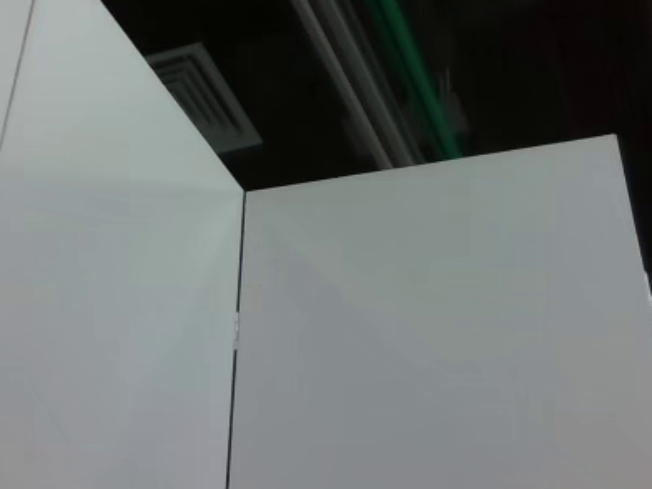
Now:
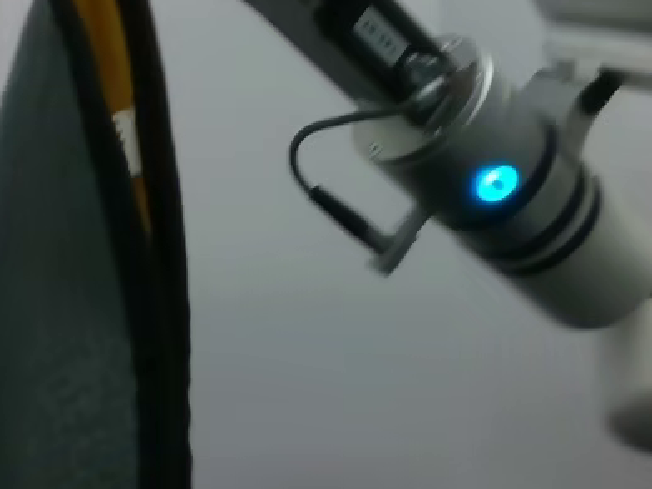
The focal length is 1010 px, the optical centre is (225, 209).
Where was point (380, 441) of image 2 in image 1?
out of view
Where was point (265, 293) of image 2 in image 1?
out of view
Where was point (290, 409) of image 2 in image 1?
out of view
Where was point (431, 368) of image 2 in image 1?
out of view
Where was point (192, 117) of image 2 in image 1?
out of view
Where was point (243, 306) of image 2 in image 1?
out of view
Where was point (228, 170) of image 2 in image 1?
out of view
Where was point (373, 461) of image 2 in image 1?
out of view
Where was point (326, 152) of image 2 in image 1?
out of view
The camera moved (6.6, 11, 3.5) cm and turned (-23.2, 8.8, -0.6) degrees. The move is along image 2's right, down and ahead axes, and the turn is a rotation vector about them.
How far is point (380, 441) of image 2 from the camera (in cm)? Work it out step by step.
Same point in image 1: out of view, so can't triangulate
Depth ≈ 77.8 cm
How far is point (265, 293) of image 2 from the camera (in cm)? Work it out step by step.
Same point in image 1: out of view, so can't triangulate
Depth ≈ 82.1 cm
